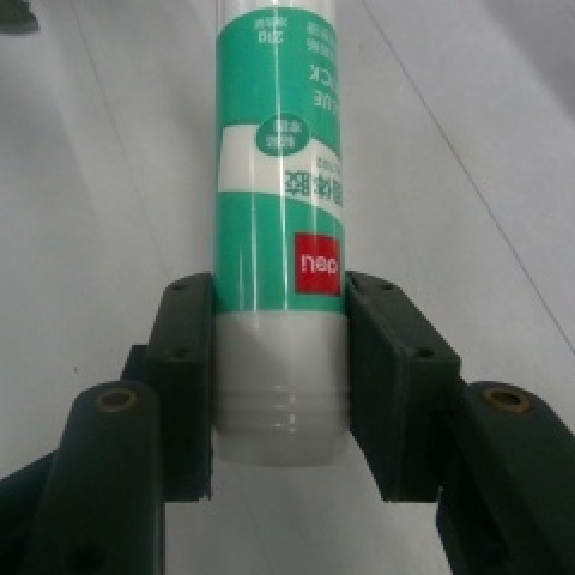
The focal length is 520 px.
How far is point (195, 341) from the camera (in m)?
0.07
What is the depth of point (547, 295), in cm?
13.6
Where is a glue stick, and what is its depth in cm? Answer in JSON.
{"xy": [279, 233], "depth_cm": 7.5}
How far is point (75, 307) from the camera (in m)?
0.16
